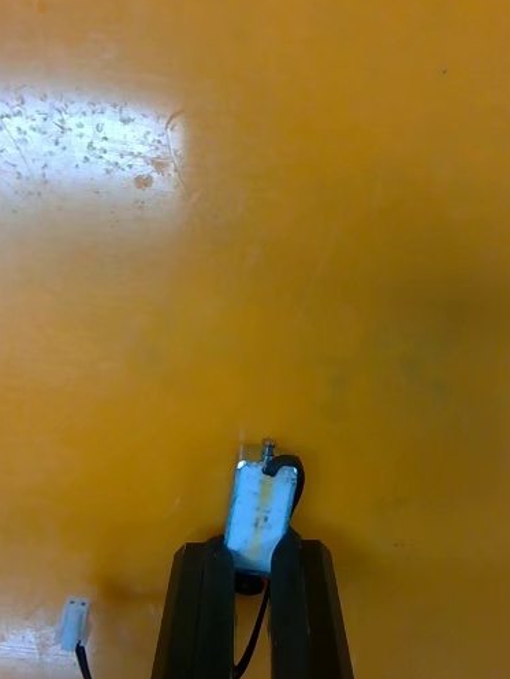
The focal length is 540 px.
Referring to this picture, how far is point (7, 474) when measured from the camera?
105mm

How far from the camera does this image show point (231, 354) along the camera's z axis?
0.102 meters

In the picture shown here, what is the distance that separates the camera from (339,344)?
102mm

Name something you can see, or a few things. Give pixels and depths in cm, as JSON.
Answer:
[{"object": "white connector", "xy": [74, 623], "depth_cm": 10.7}]

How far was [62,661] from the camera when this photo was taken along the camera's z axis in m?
0.111

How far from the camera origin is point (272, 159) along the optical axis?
9.7cm

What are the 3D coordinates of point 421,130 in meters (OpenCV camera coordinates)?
(0.031, -0.039, 0.097)

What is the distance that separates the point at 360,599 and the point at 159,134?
98 mm

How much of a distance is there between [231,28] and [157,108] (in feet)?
0.065

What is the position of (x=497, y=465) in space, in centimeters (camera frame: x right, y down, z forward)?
(4.7, 2.5, 10.6)

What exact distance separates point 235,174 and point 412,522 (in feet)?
0.248

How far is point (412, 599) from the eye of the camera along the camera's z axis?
0.361ft

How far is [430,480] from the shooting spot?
0.106 metres

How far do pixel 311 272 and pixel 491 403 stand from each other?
0.143 feet

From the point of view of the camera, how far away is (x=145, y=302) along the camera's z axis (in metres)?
0.101
